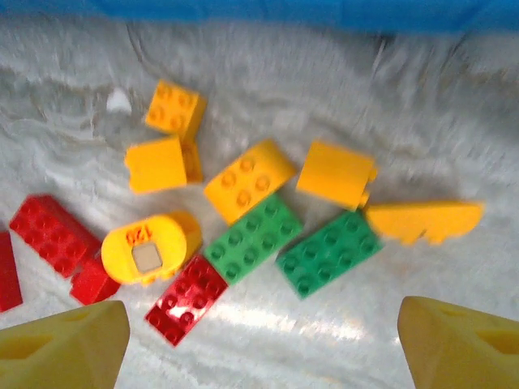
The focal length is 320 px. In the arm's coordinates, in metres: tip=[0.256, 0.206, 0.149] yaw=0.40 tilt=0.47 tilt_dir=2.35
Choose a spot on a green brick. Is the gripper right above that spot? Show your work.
Green brick: pixel (271, 224)
Where the gripper would land: (296, 247)
Error right in the image ≈ -0.015 m
Error up in the image ≈ 0.015 m
Image right, in the arm's axes = (cos(yaw), sin(yaw)) = (cos(0.40), sin(0.40)) = (0.921, 0.389)
Image up, in the arm's axes = (-sin(yaw), cos(yaw)) = (-0.389, 0.921)
Move = error right · image right + error up · image up = -0.015 · (0.921, 0.389) + 0.015 · (-0.389, 0.921) = (-0.020, 0.008) m
Target = tip + move = (0.256, 0.206) + (-0.020, 0.008) = (0.236, 0.214) m
Length of the move = √((-0.020)² + 0.008²) = 0.022 m
Lined up (within 0.02 m)? 0.022 ≥ 0.02, so no
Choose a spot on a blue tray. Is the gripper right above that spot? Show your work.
Blue tray: pixel (368, 15)
Where the gripper would land: (296, 247)
Error right in the image ≈ 0.046 m
Error up in the image ≈ 0.138 m
Image right, in the arm's axes = (cos(yaw), sin(yaw)) = (cos(0.40), sin(0.40)) = (0.921, 0.389)
Image up, in the arm's axes = (-sin(yaw), cos(yaw)) = (-0.389, 0.921)
Move = error right · image right + error up · image up = 0.046 · (0.921, 0.389) + 0.138 · (-0.389, 0.921) = (-0.011, 0.145) m
Target = tip + move = (0.256, 0.206) + (-0.011, 0.145) = (0.245, 0.351) m
Length of the move = √((-0.011)² + 0.145²) = 0.145 m
Lined up (within 0.02 m)? 0.145 ≥ 0.02, so no
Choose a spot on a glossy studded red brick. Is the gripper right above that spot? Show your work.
Glossy studded red brick: pixel (199, 285)
Where the gripper would land: (296, 247)
Error right in the image ≈ -0.067 m
Error up in the image ≈ -0.027 m
Image right, in the arm's axes = (cos(yaw), sin(yaw)) = (cos(0.40), sin(0.40)) = (0.921, 0.389)
Image up, in the arm's axes = (-sin(yaw), cos(yaw)) = (-0.389, 0.921)
Move = error right · image right + error up · image up = -0.067 · (0.921, 0.389) + (-0.027) · (-0.389, 0.921) = (-0.051, -0.051) m
Target = tip + move = (0.256, 0.206) + (-0.051, -0.051) = (0.205, 0.155) m
Length of the move = √((-0.051)² + (-0.051)²) = 0.072 m
Lined up (within 0.02 m)? 0.072 ≥ 0.02, so no
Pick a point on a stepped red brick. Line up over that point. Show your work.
Stepped red brick: pixel (11, 299)
Where the gripper would land: (296, 247)
Error right in the image ≈ -0.234 m
Error up in the image ≈ -0.048 m
Image right, in the arm's axes = (cos(yaw), sin(yaw)) = (cos(0.40), sin(0.40)) = (0.921, 0.389)
Image up, in the arm's axes = (-sin(yaw), cos(yaw)) = (-0.389, 0.921)
Move = error right · image right + error up · image up = -0.234 · (0.921, 0.389) + (-0.048) · (-0.389, 0.921) = (-0.197, -0.135) m
Target = tip + move = (0.256, 0.206) + (-0.197, -0.135) = (0.059, 0.071) m
Length of the move = √((-0.197)² + (-0.135)²) = 0.239 m
Already lined up (within 0.02 m)? 0.239 ≥ 0.02, so no
